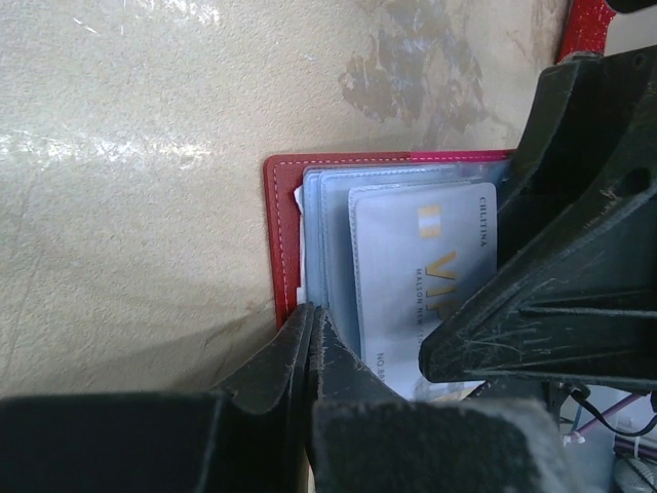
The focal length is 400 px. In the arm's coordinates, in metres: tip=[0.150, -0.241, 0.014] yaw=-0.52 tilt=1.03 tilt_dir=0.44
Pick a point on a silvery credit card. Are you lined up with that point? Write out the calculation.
Silvery credit card: at (425, 241)
Spot straight below the gripper: (302, 313)
Error right in the picture ≈ 0.027 m
Error up in the picture ≈ 0.028 m
Picture right, in the arm's axes = (cos(yaw), sin(yaw)) = (cos(-0.52), sin(-0.52)) = (0.868, -0.497)
Picture up, in the arm's axes = (-sin(yaw), cos(yaw)) = (0.497, 0.868)
Move = error right * picture right + error up * picture up = 0.027 * (0.868, -0.497) + 0.028 * (0.497, 0.868) = (0.037, 0.011) m
New position = tip + move = (0.150, -0.241) + (0.037, 0.011) = (0.187, -0.230) m
Distance to move = sqrt(0.037^2 + 0.011^2) = 0.039 m
Lined up (within 0.02 m)? 0.039 >= 0.02, so no
